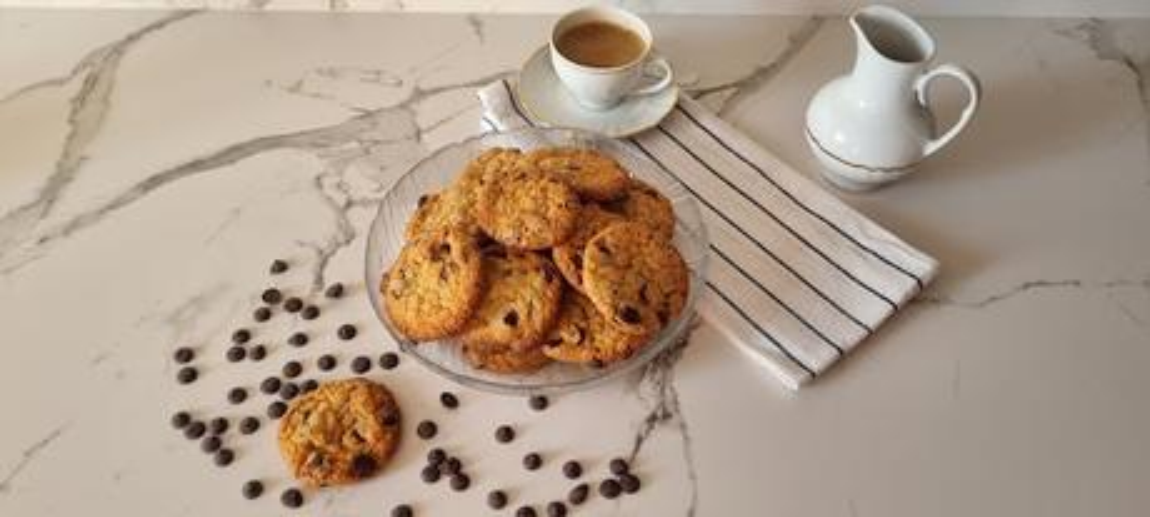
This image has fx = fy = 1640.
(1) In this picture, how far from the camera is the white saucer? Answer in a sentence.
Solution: Its depth is about 4.6ft.
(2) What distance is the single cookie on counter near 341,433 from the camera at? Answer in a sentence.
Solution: The depth is 4.1ft.
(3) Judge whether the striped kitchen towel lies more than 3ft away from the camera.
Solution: yep
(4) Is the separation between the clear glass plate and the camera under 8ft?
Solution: yep
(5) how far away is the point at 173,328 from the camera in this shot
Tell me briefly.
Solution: 4.3ft or so.
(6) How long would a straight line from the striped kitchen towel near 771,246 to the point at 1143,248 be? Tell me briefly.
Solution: Roughly 1.0ft in a straight line.
